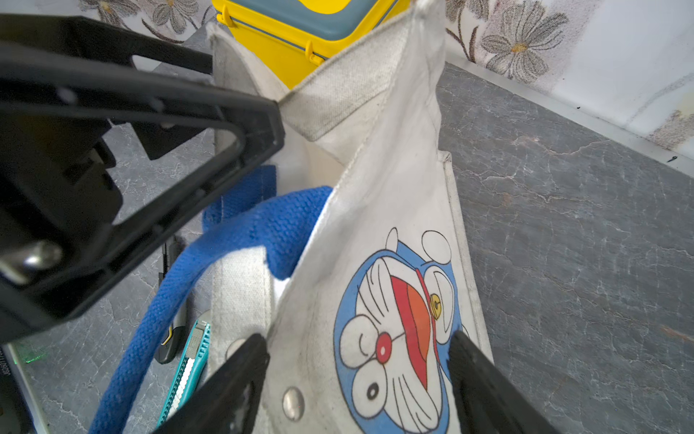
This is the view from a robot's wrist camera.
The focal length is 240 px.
**Question:** Does hugging the right side of the frame give less or more clearance from the teal cutter @ (193,359) than hugging the left side?
A) more B) less
**Answer:** A

**Question:** Suppose the image is cut down the middle and the two halves trade places. Would the teal cutter @ (193,359) then sit in the right-hand half?
A) yes B) no
**Answer:** A

